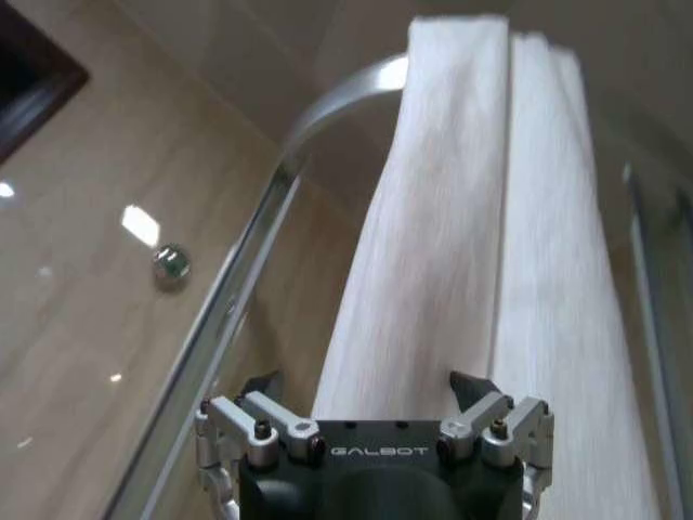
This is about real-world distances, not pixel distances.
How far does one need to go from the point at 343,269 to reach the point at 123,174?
2.196ft

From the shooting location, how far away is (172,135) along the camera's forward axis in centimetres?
100.5

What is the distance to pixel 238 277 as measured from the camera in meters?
0.59

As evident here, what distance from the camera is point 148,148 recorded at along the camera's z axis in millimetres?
955

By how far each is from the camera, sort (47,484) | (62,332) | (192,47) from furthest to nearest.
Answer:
(192,47)
(62,332)
(47,484)

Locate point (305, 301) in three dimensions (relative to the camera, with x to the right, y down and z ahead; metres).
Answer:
(-0.135, 0.078, 1.096)

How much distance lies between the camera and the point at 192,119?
1064mm

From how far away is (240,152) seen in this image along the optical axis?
111.6cm

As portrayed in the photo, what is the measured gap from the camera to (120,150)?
91.4 centimetres

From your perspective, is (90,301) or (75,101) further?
(75,101)

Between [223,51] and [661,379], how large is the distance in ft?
3.79

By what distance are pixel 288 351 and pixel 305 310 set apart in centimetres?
11.6

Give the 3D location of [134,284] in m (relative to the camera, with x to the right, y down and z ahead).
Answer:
(-0.516, 0.029, 0.840)

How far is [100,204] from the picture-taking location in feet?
2.79

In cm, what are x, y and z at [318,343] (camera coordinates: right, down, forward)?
(-9.4, 17.5, 108.6)

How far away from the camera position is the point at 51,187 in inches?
31.81

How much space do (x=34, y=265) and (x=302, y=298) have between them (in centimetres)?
63.6

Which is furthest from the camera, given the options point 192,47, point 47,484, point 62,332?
point 192,47

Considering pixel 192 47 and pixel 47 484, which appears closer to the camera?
pixel 47 484

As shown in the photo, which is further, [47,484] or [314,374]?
[314,374]

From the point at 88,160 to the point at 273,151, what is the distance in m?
0.52

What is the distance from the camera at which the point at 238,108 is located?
3.803ft

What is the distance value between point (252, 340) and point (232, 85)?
620mm
